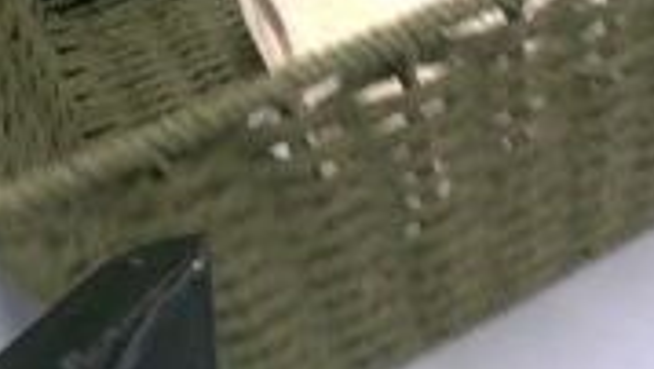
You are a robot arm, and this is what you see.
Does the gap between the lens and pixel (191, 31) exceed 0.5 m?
no
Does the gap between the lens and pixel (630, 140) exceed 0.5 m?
no
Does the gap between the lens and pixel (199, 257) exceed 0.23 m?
no
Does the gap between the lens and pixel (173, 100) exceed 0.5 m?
no
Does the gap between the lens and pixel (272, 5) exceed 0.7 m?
no
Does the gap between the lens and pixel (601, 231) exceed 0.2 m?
yes
